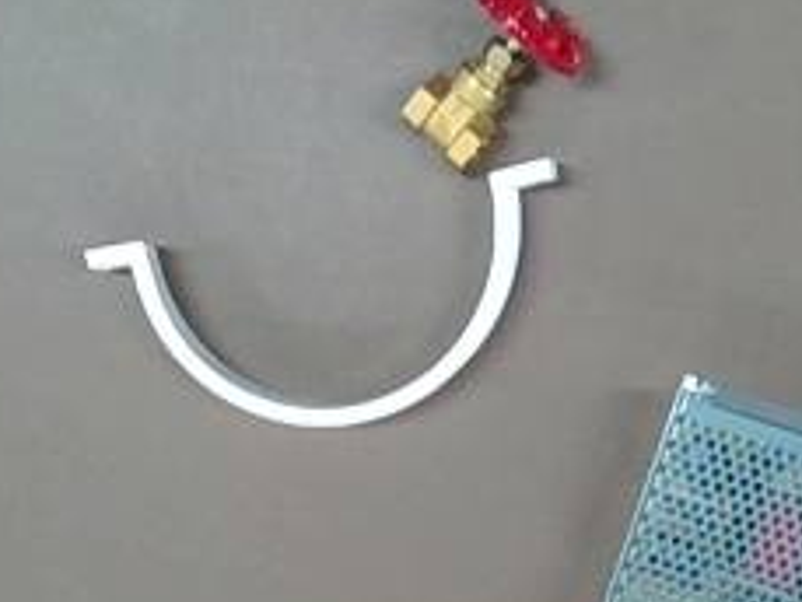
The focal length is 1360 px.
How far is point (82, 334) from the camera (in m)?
0.590
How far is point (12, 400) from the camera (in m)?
0.597
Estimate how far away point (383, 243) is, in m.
0.578
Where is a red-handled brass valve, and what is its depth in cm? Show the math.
Location: (460, 106)
Edge pixels: (428, 135), (549, 4)
Apparent size = sqrt((549 - 428)^2 + (135 - 4)^2) = 178 px
Actual size: about 7.0 cm
Distance = focal length * actual size / apparent size = 1360 * 7.0 / 178 = 53.5 cm
